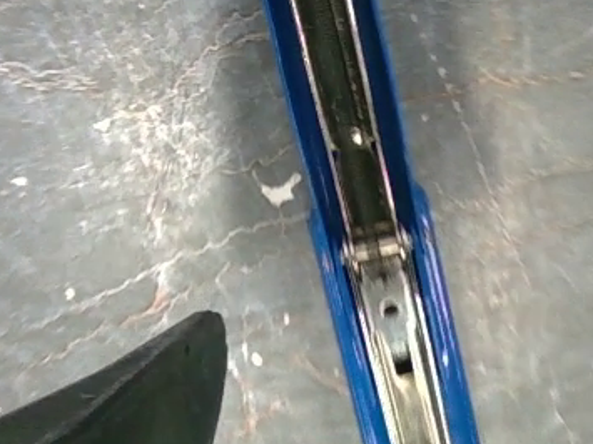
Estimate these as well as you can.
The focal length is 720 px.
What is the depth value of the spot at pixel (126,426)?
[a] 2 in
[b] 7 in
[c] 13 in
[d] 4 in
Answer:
[d] 4 in
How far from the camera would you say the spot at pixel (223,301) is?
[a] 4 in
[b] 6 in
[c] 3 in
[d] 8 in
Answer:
[d] 8 in
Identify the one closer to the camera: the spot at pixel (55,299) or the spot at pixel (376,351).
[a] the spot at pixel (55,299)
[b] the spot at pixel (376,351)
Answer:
[b] the spot at pixel (376,351)
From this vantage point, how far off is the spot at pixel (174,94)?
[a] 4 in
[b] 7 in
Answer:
[b] 7 in
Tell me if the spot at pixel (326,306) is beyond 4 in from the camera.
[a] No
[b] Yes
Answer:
[b] Yes
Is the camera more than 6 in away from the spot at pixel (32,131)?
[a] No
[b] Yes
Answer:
[b] Yes
